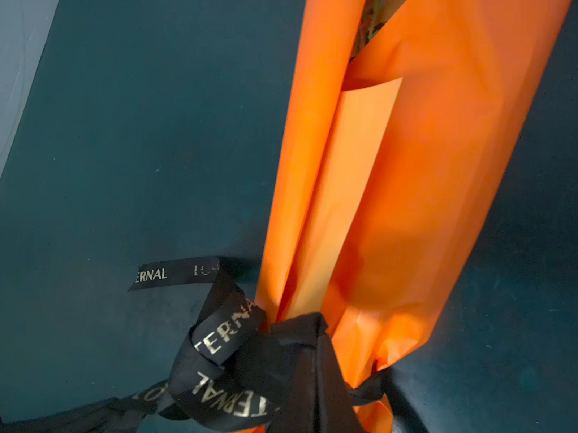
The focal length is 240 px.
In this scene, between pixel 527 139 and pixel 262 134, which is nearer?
pixel 527 139

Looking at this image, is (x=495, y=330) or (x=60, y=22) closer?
(x=495, y=330)

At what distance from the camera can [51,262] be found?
376mm

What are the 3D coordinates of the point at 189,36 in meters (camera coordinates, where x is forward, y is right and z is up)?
(0.324, -0.128, 0.221)

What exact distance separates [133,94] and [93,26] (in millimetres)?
190

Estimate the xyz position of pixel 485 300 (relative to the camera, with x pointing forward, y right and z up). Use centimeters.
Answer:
(15.5, 13.5, -5.3)

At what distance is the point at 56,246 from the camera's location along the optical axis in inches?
14.83

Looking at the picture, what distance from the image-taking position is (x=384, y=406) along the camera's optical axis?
0.157 metres

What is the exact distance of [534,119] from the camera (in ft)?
0.511

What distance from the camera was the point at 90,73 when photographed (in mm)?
410

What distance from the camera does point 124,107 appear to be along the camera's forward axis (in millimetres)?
359

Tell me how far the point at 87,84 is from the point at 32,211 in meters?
0.206

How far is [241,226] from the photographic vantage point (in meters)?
0.248

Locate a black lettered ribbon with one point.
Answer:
(227, 337)

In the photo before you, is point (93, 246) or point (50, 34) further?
point (50, 34)

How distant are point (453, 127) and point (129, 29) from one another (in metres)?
0.473

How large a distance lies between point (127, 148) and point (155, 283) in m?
0.179

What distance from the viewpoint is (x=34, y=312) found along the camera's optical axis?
1.231 ft
